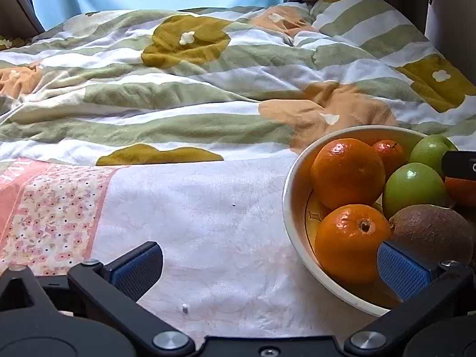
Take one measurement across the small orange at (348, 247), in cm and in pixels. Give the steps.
Physical span ≈ 5.5 cm
Endpoints: (339, 280), (361, 205)
Span in pixels = √((361 − 339)² + (280 − 205)²) = 78 px
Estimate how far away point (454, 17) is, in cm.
105.2
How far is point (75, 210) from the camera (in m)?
0.286
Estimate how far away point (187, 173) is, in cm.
32.9
